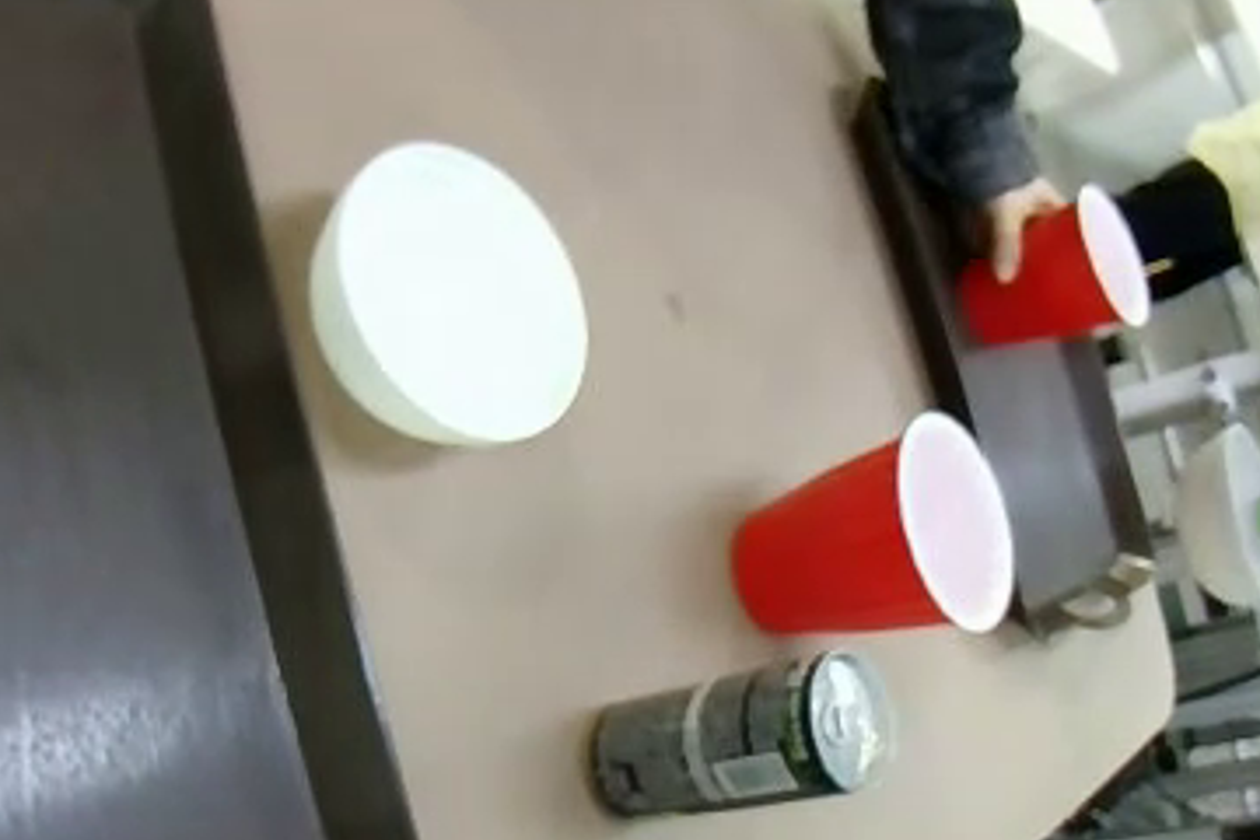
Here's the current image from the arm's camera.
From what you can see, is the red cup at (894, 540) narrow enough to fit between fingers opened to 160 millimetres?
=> yep
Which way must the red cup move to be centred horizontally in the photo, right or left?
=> left
